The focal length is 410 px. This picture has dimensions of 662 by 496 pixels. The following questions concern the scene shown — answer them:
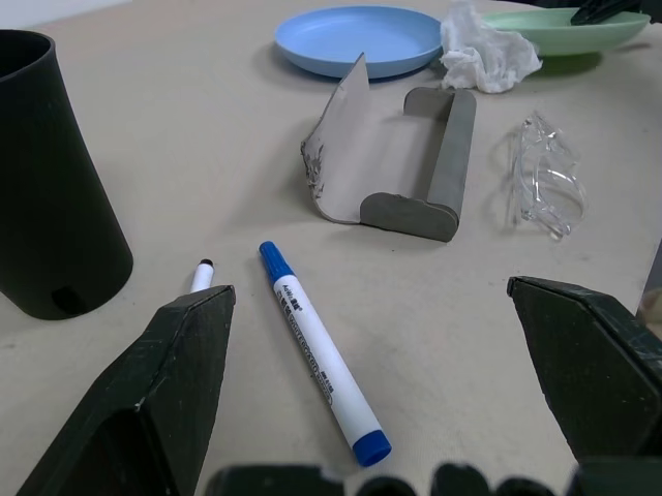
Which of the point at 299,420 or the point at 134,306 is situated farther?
the point at 134,306

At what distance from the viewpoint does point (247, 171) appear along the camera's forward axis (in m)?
0.25

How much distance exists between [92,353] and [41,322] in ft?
0.10

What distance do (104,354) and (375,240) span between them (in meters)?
0.13

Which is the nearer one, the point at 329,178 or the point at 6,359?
the point at 6,359

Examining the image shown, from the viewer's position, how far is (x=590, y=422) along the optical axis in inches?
2.84

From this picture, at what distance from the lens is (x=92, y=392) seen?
59 millimetres

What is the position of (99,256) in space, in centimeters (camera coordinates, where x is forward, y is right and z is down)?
(16.6, -9.5, 0.3)

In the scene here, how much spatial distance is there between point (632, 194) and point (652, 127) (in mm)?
94

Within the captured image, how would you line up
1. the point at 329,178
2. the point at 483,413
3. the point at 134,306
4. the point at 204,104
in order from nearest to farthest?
the point at 483,413
the point at 134,306
the point at 329,178
the point at 204,104

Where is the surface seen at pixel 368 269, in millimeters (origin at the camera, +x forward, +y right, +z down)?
(191, 18, 9)

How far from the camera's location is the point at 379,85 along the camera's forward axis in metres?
0.34

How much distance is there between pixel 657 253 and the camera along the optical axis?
20.2 cm

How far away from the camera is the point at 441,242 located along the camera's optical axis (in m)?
0.20

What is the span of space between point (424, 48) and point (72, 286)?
36.5cm

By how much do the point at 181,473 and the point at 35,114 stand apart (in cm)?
12.1

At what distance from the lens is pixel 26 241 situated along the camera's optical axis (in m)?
0.14

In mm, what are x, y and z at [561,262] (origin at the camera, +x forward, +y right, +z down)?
(196, 112, 6)

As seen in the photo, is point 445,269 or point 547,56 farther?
point 547,56

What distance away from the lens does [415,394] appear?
0.15 meters

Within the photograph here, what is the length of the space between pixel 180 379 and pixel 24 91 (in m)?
0.11

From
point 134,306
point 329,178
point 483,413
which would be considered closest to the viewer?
point 483,413

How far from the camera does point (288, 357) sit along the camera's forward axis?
0.520 ft
